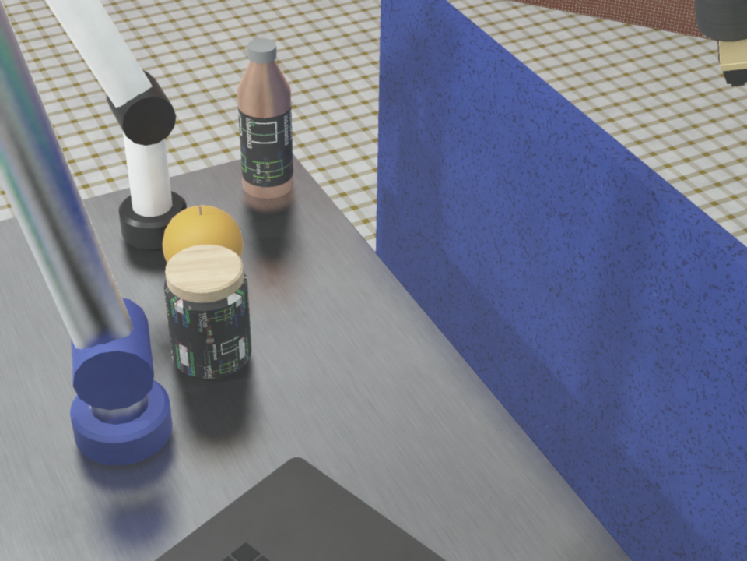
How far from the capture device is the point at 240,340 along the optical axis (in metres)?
1.14

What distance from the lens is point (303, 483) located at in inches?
40.90

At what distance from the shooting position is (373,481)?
105.7 centimetres

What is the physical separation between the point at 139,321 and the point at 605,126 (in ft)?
7.11

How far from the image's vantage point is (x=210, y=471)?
106.4 centimetres

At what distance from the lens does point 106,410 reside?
1.05 m

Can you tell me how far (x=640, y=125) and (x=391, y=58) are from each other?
5.659ft

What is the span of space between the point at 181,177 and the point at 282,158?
131 mm

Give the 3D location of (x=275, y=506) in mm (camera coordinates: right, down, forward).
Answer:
(-80, 184, 1019)

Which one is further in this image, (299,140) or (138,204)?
(299,140)

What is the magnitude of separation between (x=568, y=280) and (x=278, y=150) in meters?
0.35

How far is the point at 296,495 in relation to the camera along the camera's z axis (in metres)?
1.03

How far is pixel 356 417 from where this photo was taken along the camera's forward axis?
3.665 ft

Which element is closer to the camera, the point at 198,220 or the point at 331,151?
the point at 198,220

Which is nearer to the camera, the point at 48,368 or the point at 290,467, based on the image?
the point at 290,467

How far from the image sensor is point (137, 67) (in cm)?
119.5

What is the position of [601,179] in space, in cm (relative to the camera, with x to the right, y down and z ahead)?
(20.3, -9.0, 111.6)

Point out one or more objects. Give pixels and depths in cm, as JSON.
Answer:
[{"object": "bottle", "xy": [265, 124], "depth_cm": 132.1}]
